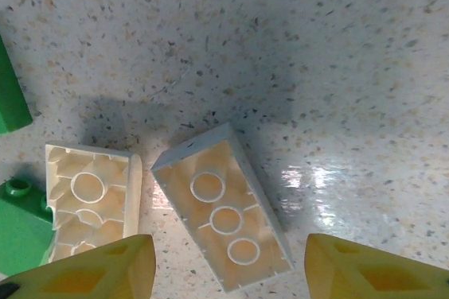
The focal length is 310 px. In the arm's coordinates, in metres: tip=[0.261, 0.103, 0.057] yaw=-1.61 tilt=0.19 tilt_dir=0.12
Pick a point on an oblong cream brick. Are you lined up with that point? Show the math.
Oblong cream brick: pixel (224, 215)
Going straight down, the gripper lands at: (231, 207)
Offset right in the picture ≈ -0.003 m
Offset up in the picture ≈ -0.004 m
Picture right, in the arm's axes = (cos(yaw), sin(yaw)) = (cos(-1.61), sin(-1.61)) = (-0.039, -0.999)
Picture up, in the arm's axes = (-sin(yaw), cos(yaw)) = (0.999, -0.039)
Move = offset right × picture right + offset up × picture up = -0.003 × (-0.039, -0.999) + (-0.004) × (0.999, -0.039) = (-0.004, 0.003) m
Target = tip + move = (0.261, 0.103) + (-0.004, 0.003) = (0.257, 0.106) m
Distance to move = √((-0.004)² + 0.003²) = 0.005 m
Lined up (within 0.02 m)? 0.005 < 0.02, so yes
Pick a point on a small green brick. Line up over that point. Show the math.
Small green brick: pixel (5, 231)
Going straight down, the gripper lands at: (231, 207)
Offset right in the picture ≈ -0.098 m
Offset up in the picture ≈ -0.017 m
Picture right, in the arm's axes = (cos(yaw), sin(yaw)) = (cos(-1.61), sin(-1.61)) = (-0.039, -0.999)
Picture up, in the arm's axes = (-sin(yaw), cos(yaw)) = (0.999, -0.039)
Move = offset right × picture right + offset up × picture up = -0.098 × (-0.039, -0.999) + (-0.017) × (0.999, -0.039) = (-0.013, 0.099) m
Target = tip + move = (0.261, 0.103) + (-0.013, 0.099) = (0.248, 0.202) m
Distance to move = √((-0.013)² + 0.099²) = 0.100 m
Already lined up (within 0.02 m)? 0.100 ≥ 0.02, so no
